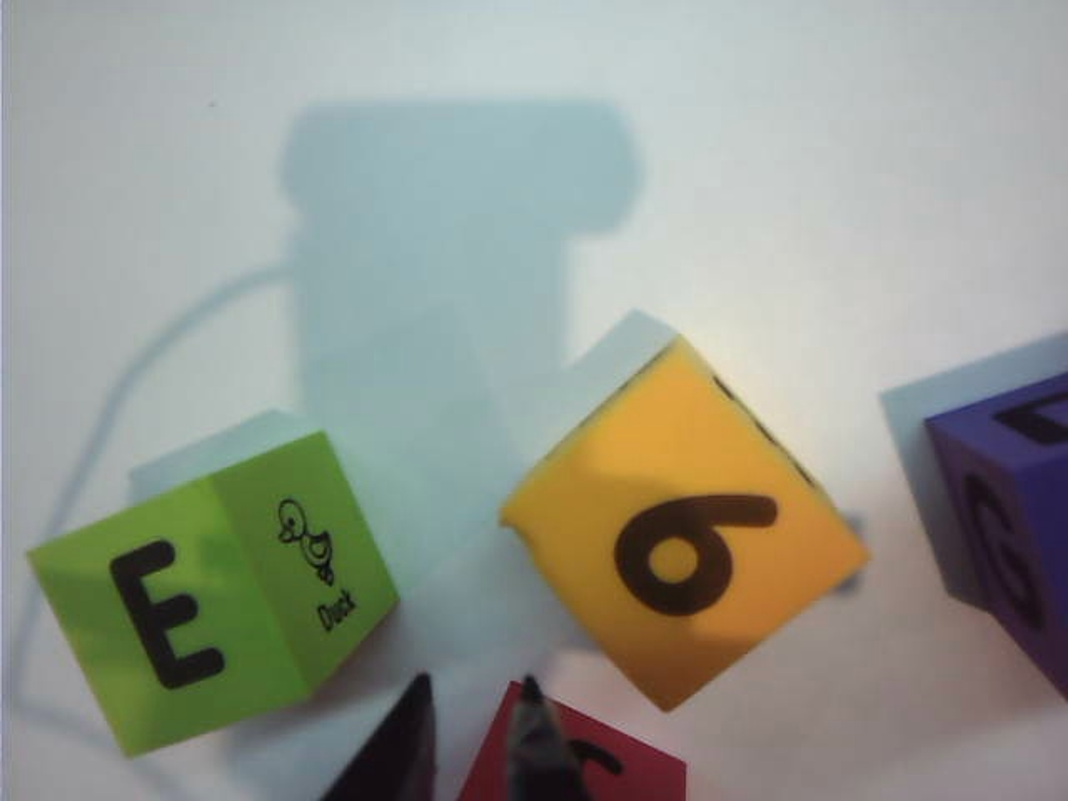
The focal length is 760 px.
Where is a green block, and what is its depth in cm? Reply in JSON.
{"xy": [209, 604], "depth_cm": 15.2}
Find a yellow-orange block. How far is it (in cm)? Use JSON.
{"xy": [676, 529], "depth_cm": 13.0}
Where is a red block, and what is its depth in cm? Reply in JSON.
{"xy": [651, 775], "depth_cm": 18.6}
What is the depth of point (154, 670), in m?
0.157
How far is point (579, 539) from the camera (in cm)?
13.3
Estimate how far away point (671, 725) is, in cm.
19.2
